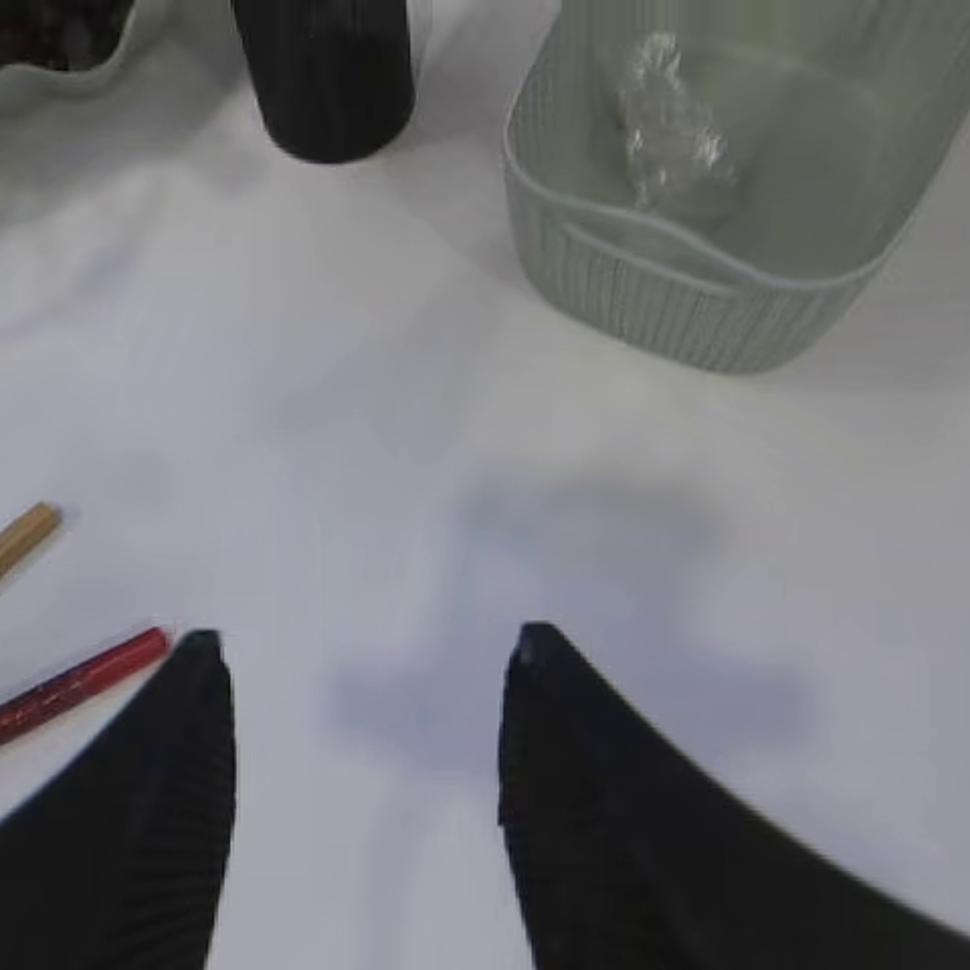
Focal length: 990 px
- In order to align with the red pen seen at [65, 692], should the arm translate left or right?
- Going by the photo, left.
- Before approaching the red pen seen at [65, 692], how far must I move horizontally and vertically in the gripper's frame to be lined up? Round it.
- The gripper should go 4 in to the left and 7 in down.
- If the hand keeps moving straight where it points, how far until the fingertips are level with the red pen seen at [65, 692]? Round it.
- About 9 in.
